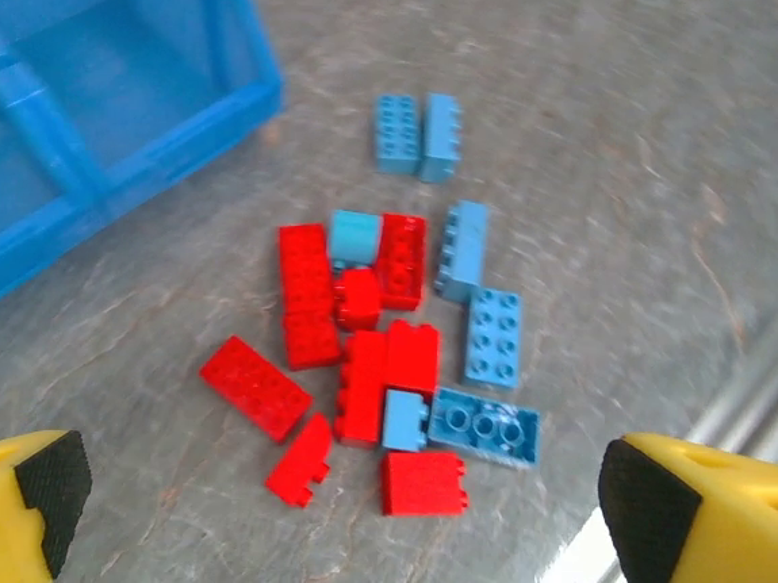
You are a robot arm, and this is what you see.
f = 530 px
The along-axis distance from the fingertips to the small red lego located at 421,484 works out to 13 cm.
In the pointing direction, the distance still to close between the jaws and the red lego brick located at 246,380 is 18 cm.
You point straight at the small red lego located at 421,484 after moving 4 cm to the right and 16 cm down.
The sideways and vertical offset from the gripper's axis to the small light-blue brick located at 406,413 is 3 cm to the right and 14 cm down.
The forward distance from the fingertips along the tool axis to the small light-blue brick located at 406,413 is 16 cm.
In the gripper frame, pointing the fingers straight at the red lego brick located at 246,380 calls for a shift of 6 cm to the left and 13 cm down.
